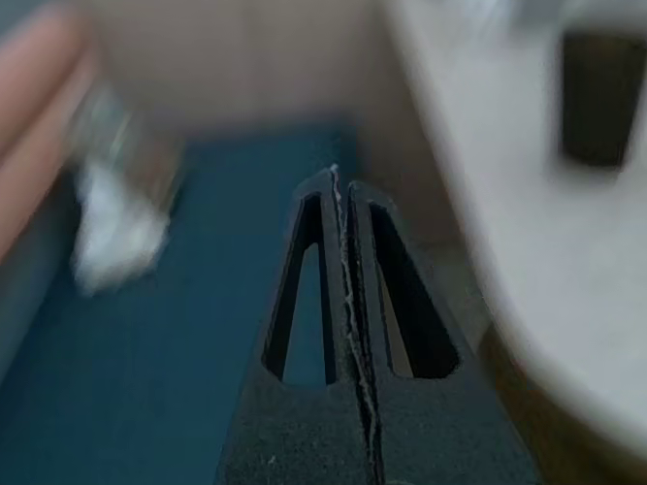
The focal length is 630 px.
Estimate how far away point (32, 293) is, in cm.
98.5
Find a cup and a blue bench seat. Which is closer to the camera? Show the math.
Cup: pixel (600, 94), depth ≈ 47.7 cm
Blue bench seat: pixel (123, 406), depth ≈ 79.4 cm
Depths: 47.7 < 79.4
Closer to the camera: cup
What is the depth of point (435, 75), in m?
0.753
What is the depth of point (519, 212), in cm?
49.5
